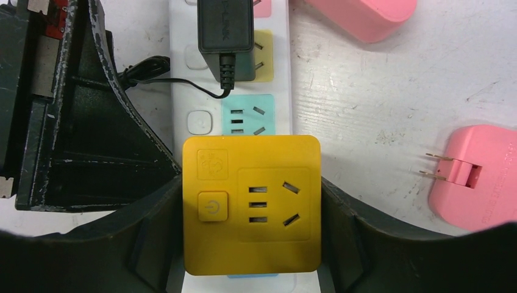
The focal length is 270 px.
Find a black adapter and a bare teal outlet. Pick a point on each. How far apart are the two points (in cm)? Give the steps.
Black adapter: at (225, 15), depth ≈ 12.4 cm
Bare teal outlet: at (248, 109), depth ≈ 17.2 cm
Offset in the image plane ≈ 3.9 cm
Depth offset = 17.2 - 12.4 = 4.8 cm
Straight-line distance = sqrt(offset in the image plane^2 + depth offset^2) = sqrt(3.9^2 + 4.8^2) = 6.2 cm
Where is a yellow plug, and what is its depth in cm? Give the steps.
Position in the image: (252, 175)
Opposite edges: (251, 136), (252, 273)
Apparent size = sqrt((252 - 251)^2 + (273 - 136)^2) = 137 px
Physical size ≈ 5.7 cm
Depth = focal length * physical size / apparent size = 270 * 5.7 / 137 = 11.2 cm
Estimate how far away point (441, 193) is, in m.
0.165
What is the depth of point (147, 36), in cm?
22.7
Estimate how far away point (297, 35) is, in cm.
19.8
